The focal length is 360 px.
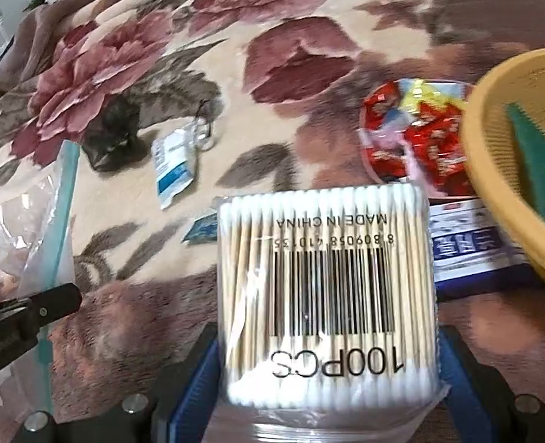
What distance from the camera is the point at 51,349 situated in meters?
0.184

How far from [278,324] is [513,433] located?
0.226 feet

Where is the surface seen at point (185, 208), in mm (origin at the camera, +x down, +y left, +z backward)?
(-15, 94, -384)

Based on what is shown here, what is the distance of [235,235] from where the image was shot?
0.114m

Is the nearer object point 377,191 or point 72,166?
point 377,191

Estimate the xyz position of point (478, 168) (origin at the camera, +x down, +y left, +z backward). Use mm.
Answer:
(-31, -113, -178)

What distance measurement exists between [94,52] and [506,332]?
3.576 feet

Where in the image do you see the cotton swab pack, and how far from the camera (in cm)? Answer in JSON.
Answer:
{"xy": [328, 293], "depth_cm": 10.1}

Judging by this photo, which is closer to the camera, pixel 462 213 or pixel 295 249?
pixel 295 249

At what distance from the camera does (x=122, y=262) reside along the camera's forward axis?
1.276 ft

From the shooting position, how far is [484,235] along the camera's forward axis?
236 millimetres

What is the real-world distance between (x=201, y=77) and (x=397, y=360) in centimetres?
55.0

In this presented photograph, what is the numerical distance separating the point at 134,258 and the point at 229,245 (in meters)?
0.308

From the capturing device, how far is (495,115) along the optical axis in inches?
8.56

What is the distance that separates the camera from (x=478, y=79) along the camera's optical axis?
33.3 cm

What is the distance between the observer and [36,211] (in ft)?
0.686

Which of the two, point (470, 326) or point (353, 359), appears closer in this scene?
point (353, 359)

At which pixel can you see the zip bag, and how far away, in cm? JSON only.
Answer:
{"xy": [30, 228], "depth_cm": 20.5}

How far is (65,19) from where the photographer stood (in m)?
0.907
